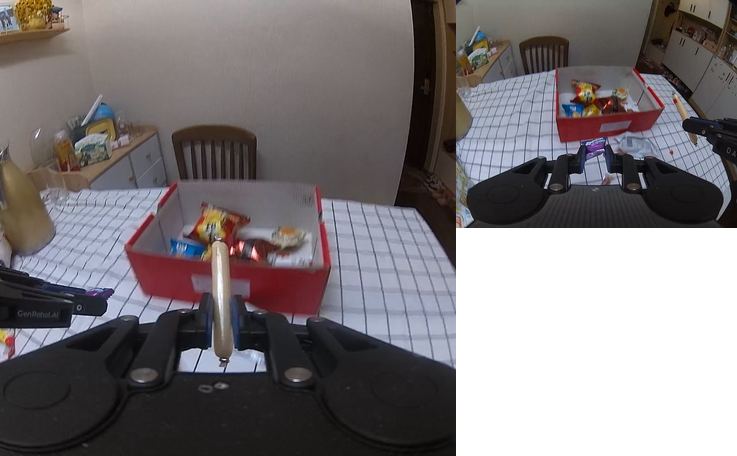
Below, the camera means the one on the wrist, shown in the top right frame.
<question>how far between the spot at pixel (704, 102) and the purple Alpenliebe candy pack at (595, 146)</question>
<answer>221.9 cm</answer>
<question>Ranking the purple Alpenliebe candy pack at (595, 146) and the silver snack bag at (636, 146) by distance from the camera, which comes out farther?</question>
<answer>The silver snack bag</answer>
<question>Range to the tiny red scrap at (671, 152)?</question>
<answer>35.1 cm</answer>
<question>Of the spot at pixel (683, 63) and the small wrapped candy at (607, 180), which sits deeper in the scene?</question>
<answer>The spot at pixel (683, 63)</answer>
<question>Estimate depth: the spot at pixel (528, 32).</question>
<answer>83.2 cm</answer>
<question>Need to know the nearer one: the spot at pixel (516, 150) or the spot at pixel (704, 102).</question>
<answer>The spot at pixel (516, 150)</answer>
